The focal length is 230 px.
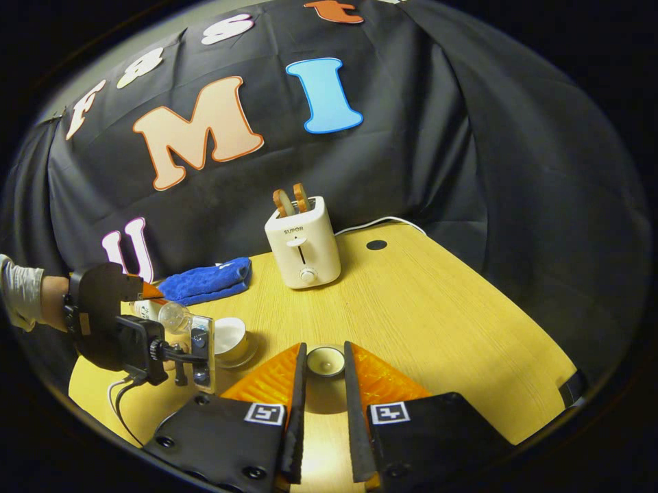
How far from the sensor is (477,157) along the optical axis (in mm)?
543

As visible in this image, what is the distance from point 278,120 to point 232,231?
418 millimetres

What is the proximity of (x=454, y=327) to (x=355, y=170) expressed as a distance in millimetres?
515

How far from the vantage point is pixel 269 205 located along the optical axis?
0.646m

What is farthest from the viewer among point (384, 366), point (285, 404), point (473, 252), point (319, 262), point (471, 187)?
point (473, 252)

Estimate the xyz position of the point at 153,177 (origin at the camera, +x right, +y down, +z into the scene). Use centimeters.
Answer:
(-57.8, -26.8, 51.7)

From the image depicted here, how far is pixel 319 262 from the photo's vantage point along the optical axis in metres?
0.425

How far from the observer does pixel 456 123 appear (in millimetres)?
506

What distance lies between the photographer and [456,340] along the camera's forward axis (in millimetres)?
235

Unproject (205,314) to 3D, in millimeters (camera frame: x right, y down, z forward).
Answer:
(-289, 180, 435)

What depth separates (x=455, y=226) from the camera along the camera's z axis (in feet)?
2.128

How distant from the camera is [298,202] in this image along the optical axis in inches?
18.75

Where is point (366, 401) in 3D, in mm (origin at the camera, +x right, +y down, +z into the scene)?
(17, 79, 74)

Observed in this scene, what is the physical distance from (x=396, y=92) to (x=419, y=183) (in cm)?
33.7

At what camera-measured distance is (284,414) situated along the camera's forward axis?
0.060 meters

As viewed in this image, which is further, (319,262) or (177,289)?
(177,289)

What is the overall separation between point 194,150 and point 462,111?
858 millimetres

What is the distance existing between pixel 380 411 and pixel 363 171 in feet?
2.048

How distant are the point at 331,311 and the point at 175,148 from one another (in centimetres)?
69.0

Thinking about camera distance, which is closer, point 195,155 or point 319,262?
point 319,262

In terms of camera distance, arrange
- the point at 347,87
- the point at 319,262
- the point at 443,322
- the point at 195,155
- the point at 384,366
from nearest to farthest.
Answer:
the point at 384,366
the point at 443,322
the point at 319,262
the point at 347,87
the point at 195,155

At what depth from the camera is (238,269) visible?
52.3cm

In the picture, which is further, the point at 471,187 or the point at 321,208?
the point at 471,187
